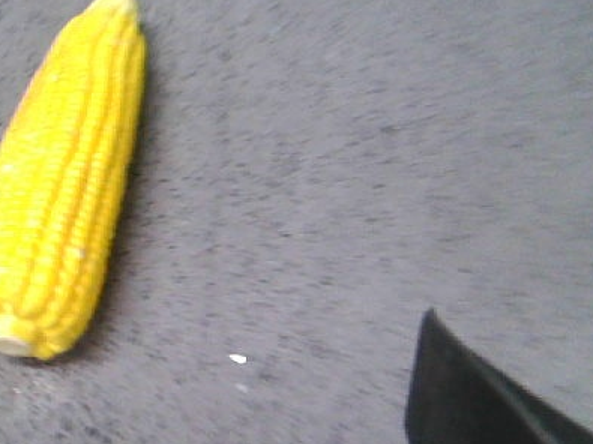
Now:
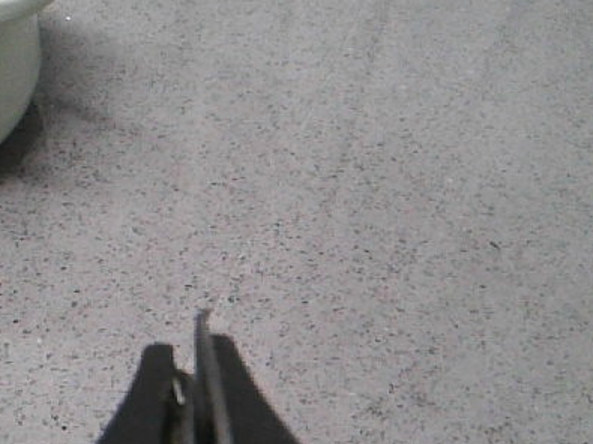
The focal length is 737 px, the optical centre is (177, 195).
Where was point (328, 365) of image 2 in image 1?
[201, 322]
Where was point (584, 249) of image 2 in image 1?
[485, 117]
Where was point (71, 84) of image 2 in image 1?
out of view
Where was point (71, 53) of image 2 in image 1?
out of view
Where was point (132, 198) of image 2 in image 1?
out of view
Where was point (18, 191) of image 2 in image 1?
out of view
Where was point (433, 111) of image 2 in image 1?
out of view
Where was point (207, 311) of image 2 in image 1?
hidden
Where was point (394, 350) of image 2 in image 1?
[277, 287]
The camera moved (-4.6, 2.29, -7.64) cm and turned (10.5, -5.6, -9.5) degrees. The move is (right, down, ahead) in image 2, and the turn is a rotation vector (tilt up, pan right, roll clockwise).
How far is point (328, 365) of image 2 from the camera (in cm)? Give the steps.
Match in image 1: (201, 322)
Lens distortion: small
Corrected for the turn = (201, 322) rotated by (-10.5, 5.6, 9.5) degrees = (242, 477)
Disparity in y = 477 - 365 = 112 px
Pixels from centre = 477 - 195 = 282 px
Depth = (focal length * move down - pixels from centre * move ahead) / disparity = (737 * 2.29 - 282 * (-7.64)) / 112 = (1687.73 - (-2154.48)) / 112 = 3842.21 / 112 = 34.3 cm
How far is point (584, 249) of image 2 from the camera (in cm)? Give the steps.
Match in image 1: (485, 117)
Lens distortion: small
Corrected for the turn = (485, 117) rotated by (-10.5, 5.6, 9.5) degrees = (573, 312)
Disparity in y = 312 - 249 = 63 px
Pixels from centre = 312 - 195 = 117 px
Depth = (focal length * move down - pixels from centre * move ahead) / disparity = (737 * 2.29 - 117 * (-7.64)) / 63 = (1687.73 - (-893.88)) / 63 = 2581.61 / 63 = 41.0 cm
